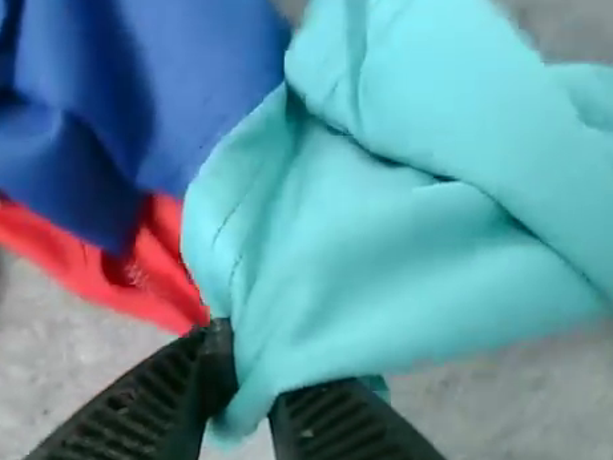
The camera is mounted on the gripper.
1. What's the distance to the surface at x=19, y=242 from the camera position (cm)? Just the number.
18.1
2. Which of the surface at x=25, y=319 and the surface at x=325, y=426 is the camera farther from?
surface at x=25, y=319
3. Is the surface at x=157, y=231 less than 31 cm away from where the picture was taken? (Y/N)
Y.
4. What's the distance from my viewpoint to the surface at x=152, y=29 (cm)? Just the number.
15.5
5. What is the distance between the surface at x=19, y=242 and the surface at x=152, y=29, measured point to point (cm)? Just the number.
7.8
